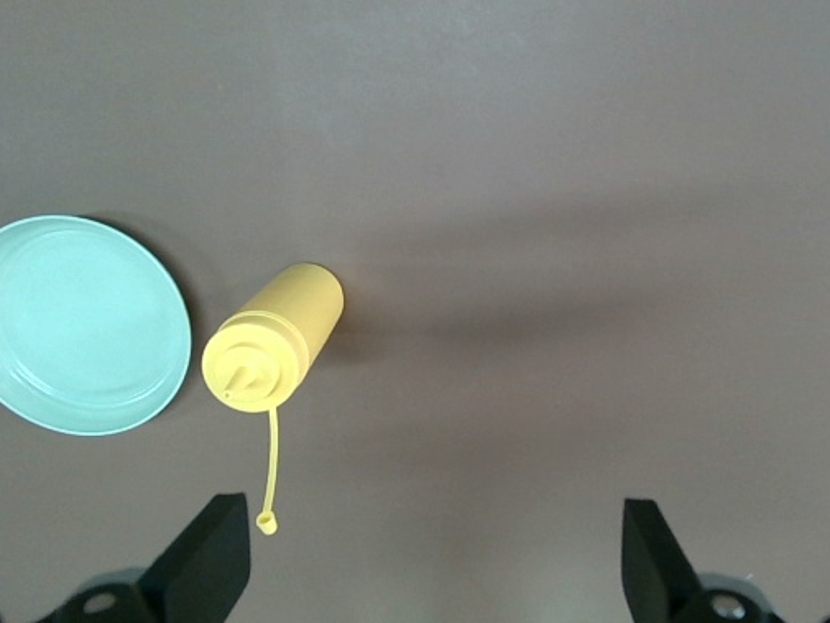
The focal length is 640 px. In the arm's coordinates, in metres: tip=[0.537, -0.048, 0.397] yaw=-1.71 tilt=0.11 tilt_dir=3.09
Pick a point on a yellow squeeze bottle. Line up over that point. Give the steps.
Yellow squeeze bottle: pixel (262, 350)
Spot straight below the gripper: (462, 245)
Gap right in the picture ≈ -0.124 m
Gap up in the picture ≈ -0.037 m
Picture right, in the arm's axes = (cos(yaw), sin(yaw)) = (cos(-1.71), sin(-1.71)) = (-0.139, -0.990)
Picture up, in the arm's axes = (-sin(yaw), cos(yaw)) = (0.990, -0.139)
Move = gap right * picture right + gap up * picture up = -0.124 * (-0.139, -0.990) + (-0.037) * (0.990, -0.139) = (-0.019, 0.128) m
Target = tip + move = (0.537, -0.048) + (-0.019, 0.128) = (0.518, 0.080) m
Distance to move = sqrt((-0.019)^2 + 0.128^2) = 0.129 m
Lined up before moving (within 0.02 m)? 0.129 >= 0.02, so no
